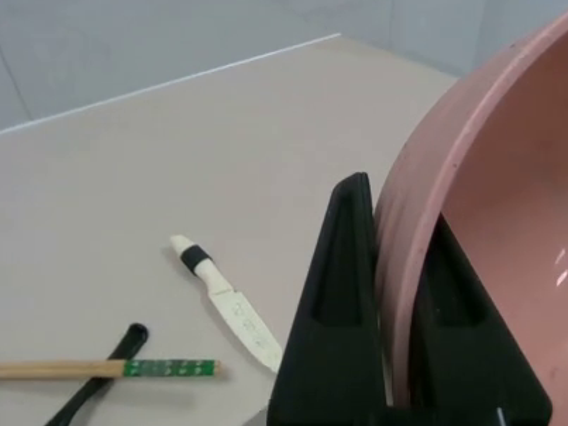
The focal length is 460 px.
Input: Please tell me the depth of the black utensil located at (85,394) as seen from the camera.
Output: Close to 370 millimetres.
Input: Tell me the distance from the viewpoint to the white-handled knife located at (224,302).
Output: Roughly 442 millimetres from the viewpoint.
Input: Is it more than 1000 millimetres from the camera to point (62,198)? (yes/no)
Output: no
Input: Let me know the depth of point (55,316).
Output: The depth is 460 millimetres.
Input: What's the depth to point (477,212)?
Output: Point (477,212) sits about 133 millimetres away.
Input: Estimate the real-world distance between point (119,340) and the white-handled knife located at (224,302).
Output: That's roughly 95 millimetres.
